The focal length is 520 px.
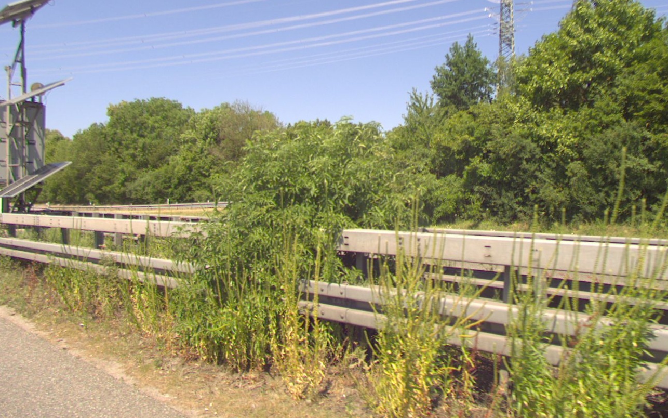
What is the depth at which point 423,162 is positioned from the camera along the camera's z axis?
4753 mm

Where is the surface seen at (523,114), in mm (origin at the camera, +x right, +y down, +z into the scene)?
(10260, -4938, 27133)

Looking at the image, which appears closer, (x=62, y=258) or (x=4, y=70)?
(x=62, y=258)

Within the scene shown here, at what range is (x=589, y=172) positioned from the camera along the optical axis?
79.9 ft

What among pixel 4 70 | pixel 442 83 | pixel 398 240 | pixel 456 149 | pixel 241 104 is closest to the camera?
pixel 398 240

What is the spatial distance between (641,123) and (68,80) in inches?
949

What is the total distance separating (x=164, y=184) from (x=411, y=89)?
52.1 meters

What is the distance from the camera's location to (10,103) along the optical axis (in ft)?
38.8

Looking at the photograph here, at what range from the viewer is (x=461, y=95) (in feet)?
168

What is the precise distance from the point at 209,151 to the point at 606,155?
60.4m

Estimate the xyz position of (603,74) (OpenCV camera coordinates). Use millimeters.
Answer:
(13984, -6742, 25721)

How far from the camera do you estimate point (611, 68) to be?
25.6 meters

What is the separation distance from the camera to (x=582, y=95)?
29.6 meters

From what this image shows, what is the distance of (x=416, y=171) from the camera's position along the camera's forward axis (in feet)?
15.6

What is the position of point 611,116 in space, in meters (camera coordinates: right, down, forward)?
(13.96, -4.53, 25.07)

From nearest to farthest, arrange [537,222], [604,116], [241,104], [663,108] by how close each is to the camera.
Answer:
[537,222] < [663,108] < [604,116] < [241,104]

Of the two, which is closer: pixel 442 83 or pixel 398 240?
pixel 398 240

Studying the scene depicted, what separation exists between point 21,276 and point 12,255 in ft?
2.35

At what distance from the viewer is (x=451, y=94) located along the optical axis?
5143 centimetres

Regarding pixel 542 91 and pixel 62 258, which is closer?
pixel 62 258

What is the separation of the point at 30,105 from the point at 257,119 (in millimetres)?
58076

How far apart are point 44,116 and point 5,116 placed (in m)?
0.89

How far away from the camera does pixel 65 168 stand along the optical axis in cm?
1308
